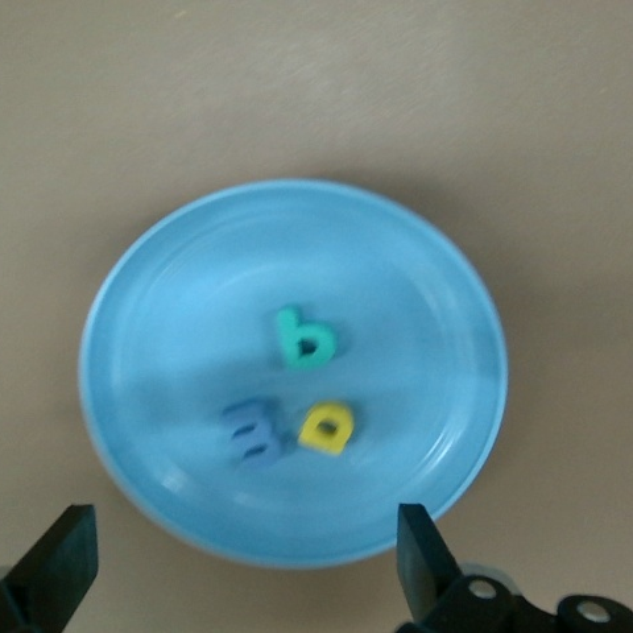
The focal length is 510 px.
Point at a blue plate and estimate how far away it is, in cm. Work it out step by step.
Location: (185, 265)
Opposite edges: (79, 374), (507, 374)
Size in the image = 507 - 79 = 428 px
Actual size ≈ 19.5 cm
Depth = focal length · actual size / size in the image = 510 · 19.5 / 428 = 23.2 cm
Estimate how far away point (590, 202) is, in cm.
22.7
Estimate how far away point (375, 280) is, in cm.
23.6
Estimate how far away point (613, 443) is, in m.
0.265
